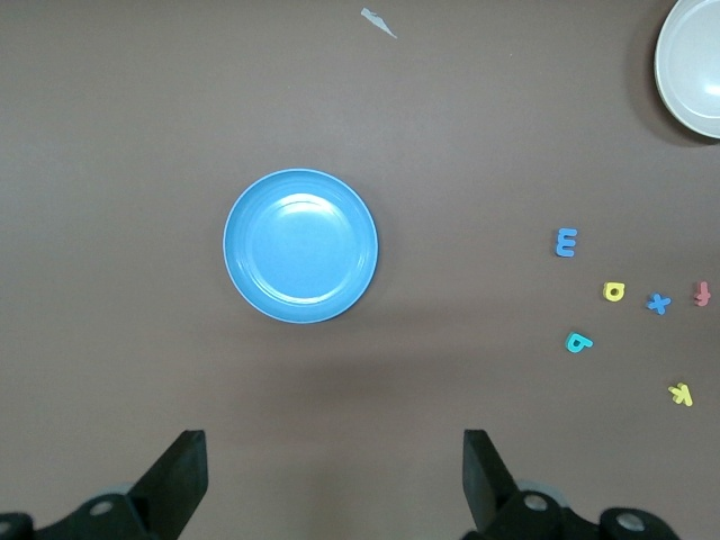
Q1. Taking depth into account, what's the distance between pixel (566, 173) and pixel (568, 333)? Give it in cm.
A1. Roughly 21.4 centimetres

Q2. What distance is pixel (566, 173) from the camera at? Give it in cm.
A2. Roughly 56.3 centimetres

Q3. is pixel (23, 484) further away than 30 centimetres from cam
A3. Yes

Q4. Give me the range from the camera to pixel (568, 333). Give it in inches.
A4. Roughly 23.3 inches

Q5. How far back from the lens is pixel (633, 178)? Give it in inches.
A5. Roughly 22.2 inches

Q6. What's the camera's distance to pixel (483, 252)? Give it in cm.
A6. Roughly 57.8 centimetres

